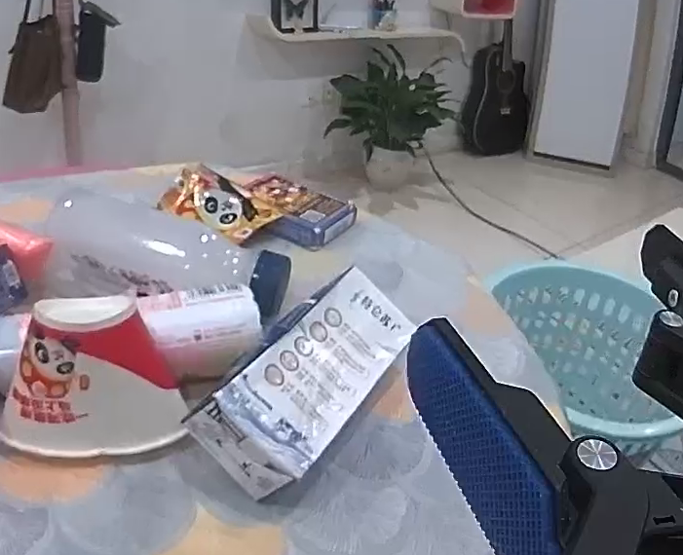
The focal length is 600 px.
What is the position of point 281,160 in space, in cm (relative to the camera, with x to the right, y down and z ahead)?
(-22.7, -44.4, 224.1)

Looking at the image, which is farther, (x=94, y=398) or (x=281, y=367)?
(x=281, y=367)

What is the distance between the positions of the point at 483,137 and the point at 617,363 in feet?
7.240

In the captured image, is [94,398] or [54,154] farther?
[54,154]

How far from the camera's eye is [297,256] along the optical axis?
44.8cm

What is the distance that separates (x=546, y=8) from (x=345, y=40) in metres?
1.120

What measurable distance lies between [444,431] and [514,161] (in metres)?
2.792

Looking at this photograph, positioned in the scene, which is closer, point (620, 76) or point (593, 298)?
point (593, 298)

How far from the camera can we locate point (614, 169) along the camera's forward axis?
2.804 m

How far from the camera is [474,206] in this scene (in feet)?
7.434

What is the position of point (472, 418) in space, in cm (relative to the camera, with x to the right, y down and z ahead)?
(2.3, 2.4, 9.7)

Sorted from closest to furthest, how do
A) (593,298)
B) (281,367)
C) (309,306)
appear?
(281,367)
(309,306)
(593,298)

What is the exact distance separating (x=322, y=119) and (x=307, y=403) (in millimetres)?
2086

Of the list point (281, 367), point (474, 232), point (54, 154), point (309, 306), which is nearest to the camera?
point (281, 367)

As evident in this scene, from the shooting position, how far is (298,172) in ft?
7.526

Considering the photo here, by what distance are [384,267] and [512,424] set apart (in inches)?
13.93

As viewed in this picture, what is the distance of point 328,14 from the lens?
2052 mm

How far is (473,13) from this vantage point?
7.467 ft

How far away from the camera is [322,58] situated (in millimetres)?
2126

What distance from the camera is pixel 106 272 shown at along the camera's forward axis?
360mm

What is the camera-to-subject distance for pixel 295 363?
11.43 inches

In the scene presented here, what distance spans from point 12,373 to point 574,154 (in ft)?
9.426

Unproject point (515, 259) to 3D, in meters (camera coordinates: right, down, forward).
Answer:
(0.595, -0.041, 1.978)
